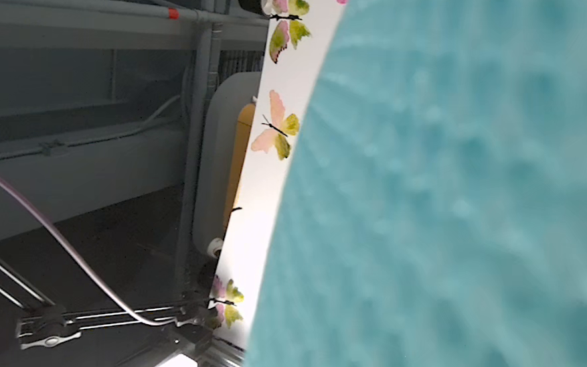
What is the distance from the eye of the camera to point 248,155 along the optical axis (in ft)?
3.073

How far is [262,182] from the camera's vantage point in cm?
93.0

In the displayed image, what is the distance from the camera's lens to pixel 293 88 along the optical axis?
84.9 cm

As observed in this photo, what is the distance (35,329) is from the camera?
83.7 centimetres

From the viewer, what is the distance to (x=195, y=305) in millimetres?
974

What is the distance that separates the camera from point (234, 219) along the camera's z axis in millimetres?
984

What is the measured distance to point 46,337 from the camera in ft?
2.762
